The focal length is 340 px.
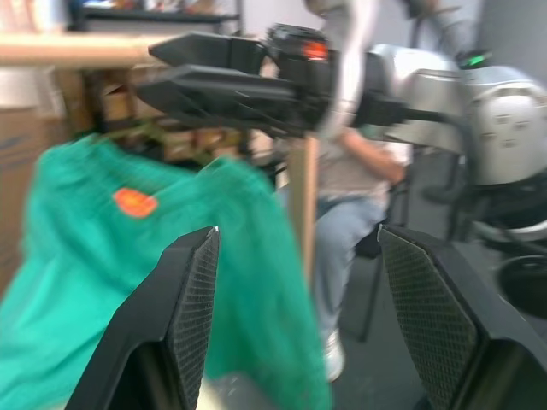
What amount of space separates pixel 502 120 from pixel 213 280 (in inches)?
8.17

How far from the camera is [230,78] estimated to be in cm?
16.3

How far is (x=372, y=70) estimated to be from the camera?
0.204 meters

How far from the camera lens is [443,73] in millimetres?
214

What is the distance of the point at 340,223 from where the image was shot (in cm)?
95.4

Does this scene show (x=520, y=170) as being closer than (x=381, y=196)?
Yes

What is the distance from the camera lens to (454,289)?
2.67 inches

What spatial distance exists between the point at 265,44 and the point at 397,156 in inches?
33.20

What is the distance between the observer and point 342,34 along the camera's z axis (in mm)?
181

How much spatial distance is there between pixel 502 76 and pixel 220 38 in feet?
0.583

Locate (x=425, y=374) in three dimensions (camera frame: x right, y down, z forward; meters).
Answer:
(0.035, 0.039, 0.077)

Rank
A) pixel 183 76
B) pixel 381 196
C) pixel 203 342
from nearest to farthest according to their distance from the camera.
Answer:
pixel 203 342 → pixel 183 76 → pixel 381 196

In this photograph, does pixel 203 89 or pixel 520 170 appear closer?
pixel 203 89

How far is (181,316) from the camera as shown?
0.067 meters

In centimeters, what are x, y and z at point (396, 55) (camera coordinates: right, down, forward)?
(7.8, -9.8, 21.6)

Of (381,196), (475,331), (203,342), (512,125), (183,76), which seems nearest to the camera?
(475,331)

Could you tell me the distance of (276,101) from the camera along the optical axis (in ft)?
0.582

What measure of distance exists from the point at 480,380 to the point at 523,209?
22.7 centimetres

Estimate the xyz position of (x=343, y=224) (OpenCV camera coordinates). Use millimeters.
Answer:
(194, 50, 955)

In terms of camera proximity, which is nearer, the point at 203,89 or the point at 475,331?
the point at 475,331

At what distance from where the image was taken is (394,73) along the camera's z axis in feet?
0.706

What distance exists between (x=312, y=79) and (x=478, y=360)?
152 millimetres
